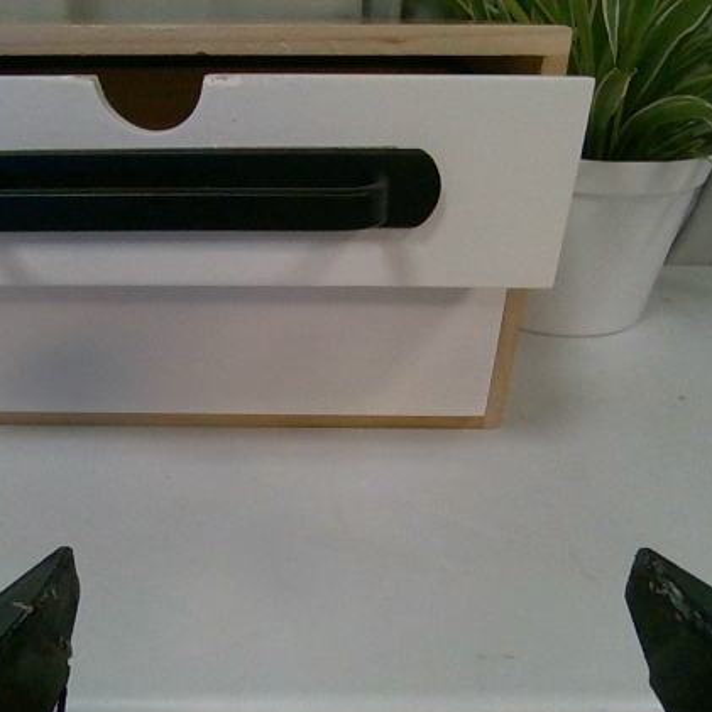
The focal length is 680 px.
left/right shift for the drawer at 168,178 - 2 inches left
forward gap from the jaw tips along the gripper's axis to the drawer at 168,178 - 7 inches
